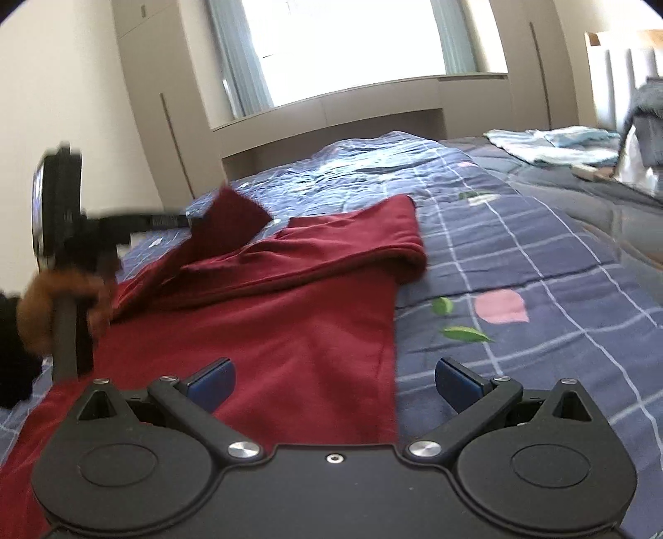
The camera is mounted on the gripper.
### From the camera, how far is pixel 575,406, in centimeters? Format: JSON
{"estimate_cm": 6.6}

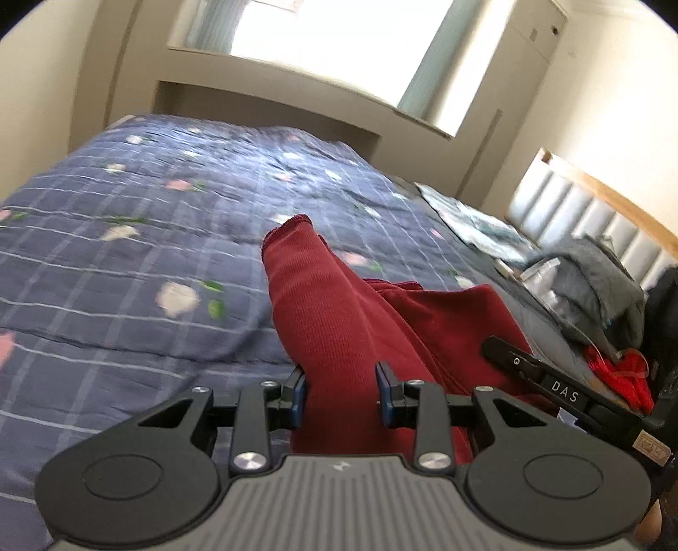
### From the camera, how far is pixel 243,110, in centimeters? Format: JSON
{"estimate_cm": 157.5}

